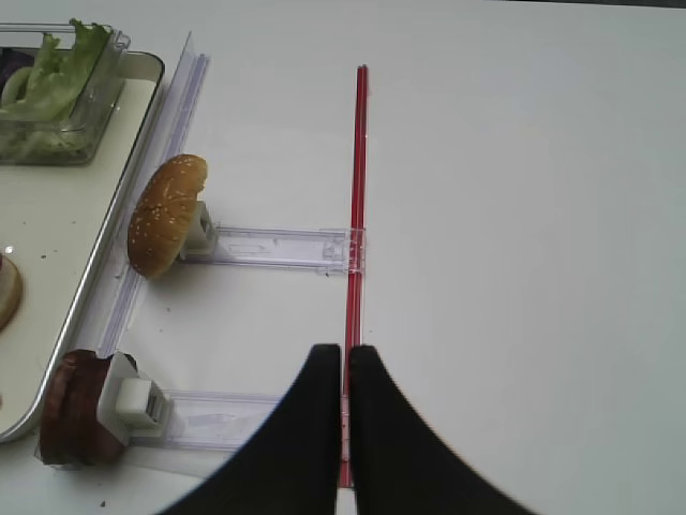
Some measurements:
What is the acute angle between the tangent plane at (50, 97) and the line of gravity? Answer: 75 degrees.
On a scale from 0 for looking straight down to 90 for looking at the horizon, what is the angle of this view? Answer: 33 degrees.
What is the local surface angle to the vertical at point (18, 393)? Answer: 88 degrees.
